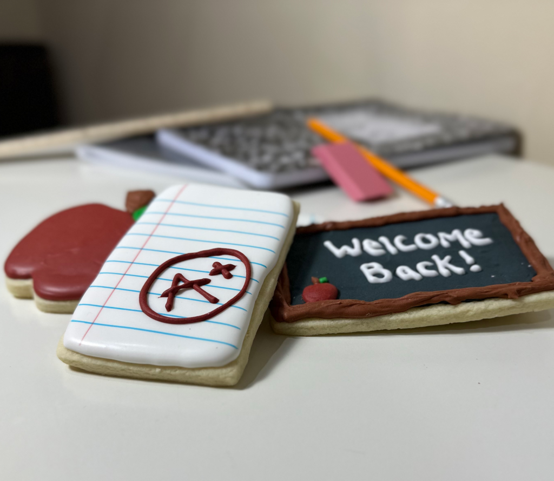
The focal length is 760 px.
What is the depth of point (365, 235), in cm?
34.2
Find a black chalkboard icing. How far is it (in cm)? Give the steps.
Pixel: (360, 288)
Edge pixels: (289, 266), (521, 252)
Apparent size = √((521 - 289)² + (266 - 252)²) = 232 px
Actual size ≈ 9.9 cm
Distance = focal length · actual size / apparent size = 760 · 9.9 / 232 = 32.4 cm
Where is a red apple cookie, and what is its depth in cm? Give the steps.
Pixel: (67, 253)
Edge pixels: (15, 296), (150, 190)
Apparent size = √((150 - 15)² + (296 - 190)²) = 172 px
Actual size ≈ 7.4 cm
Distance = focal length · actual size / apparent size = 760 · 7.4 / 172 = 32.7 cm
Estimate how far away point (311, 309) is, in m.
0.295
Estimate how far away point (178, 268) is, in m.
0.296
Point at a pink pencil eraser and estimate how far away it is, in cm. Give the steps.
Pixel: (351, 171)
Edge pixels: (317, 145), (384, 196)
Apparent size = √((384 - 317)² + (196 - 145)²) = 84 px
Actual size ≈ 4.9 cm
Distance = focal length · actual size / apparent size = 760 · 4.9 / 84 = 44.3 cm
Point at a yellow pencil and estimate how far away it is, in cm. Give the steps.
Pixel: (382, 166)
Edge pixels: (308, 119), (452, 206)
Apparent size = √((452 - 308)² + (206 - 119)²) = 168 px
Actual size ≈ 9.9 cm
Distance = focal length · actual size / apparent size = 760 · 9.9 / 168 = 44.8 cm
